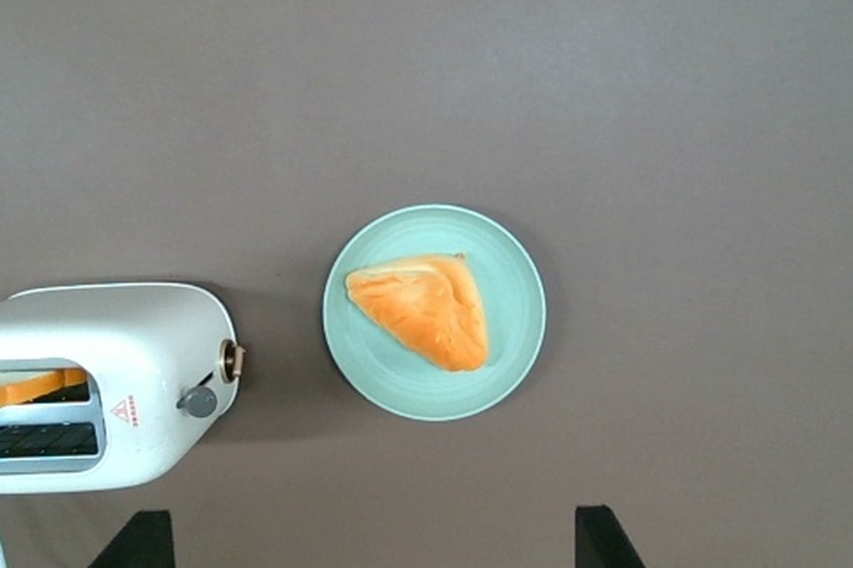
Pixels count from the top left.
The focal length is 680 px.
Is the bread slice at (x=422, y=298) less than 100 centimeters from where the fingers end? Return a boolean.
true
